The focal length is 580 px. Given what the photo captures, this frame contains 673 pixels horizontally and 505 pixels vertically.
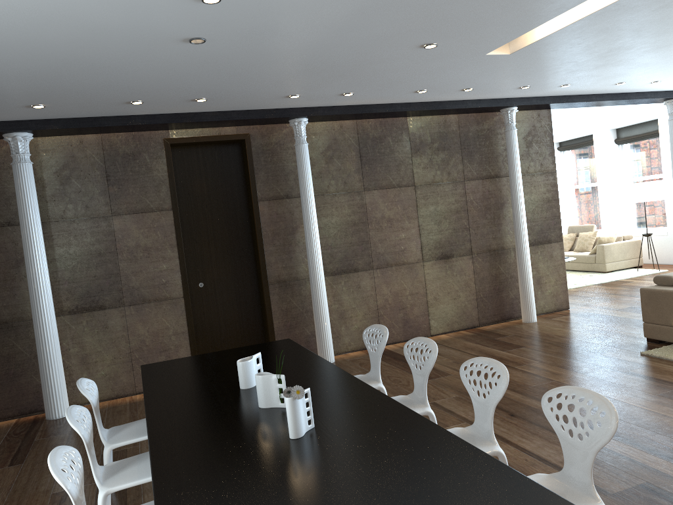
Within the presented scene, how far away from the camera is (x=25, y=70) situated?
4182mm

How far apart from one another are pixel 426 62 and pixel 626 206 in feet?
32.0

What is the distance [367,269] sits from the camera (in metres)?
7.41

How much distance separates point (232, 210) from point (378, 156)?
6.46 ft

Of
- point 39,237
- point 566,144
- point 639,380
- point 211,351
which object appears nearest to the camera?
point 639,380

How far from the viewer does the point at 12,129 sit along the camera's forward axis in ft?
18.6

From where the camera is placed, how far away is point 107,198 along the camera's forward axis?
20.9 ft

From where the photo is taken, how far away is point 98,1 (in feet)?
10.4

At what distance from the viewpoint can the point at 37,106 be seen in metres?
5.23

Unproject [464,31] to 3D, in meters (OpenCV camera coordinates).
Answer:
(0.99, -1.70, 4.47)

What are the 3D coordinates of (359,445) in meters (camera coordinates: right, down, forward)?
(0.09, 0.80, 2.42)

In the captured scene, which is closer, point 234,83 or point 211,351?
point 234,83

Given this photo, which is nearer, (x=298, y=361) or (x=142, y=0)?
(x=142, y=0)

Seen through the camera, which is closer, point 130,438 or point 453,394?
point 130,438

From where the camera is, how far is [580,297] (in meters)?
9.35

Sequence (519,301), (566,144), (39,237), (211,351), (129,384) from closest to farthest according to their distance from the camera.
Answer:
(39,237), (129,384), (211,351), (519,301), (566,144)

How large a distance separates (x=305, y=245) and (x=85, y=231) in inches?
97.7

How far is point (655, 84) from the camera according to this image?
785cm

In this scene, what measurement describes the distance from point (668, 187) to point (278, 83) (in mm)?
9537

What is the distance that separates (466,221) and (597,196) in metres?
7.55

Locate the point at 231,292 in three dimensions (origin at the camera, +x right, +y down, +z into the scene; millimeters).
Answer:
(-1271, 490, 7065)

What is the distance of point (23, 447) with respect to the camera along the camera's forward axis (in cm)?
515

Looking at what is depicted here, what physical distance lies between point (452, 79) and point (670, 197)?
25.7ft
